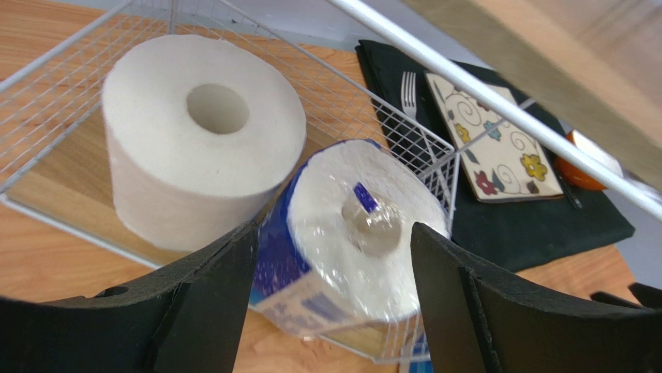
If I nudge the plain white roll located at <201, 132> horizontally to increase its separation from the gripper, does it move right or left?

Left.

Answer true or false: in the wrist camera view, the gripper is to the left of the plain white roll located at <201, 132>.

False.

